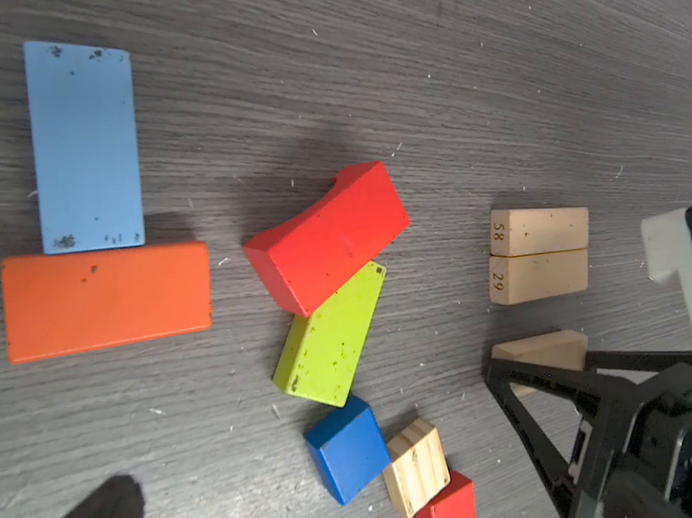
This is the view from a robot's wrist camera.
Would the lime green plank at pixel <323, 344> be close enough for the gripper if its fingertips can move just 260 mm? Answer yes or no. yes
As the picture shows it, must the orange plank at pixel <96, 299> be moved right or left so that it lines up with the unmoving gripper? right
Are the fingertips left or right of the red block at pixel <309, 255> from this viewpoint? right
With the red block at pixel <309, 255> as the reference, is the lime green plank at pixel <323, 344> down or up on screen? down
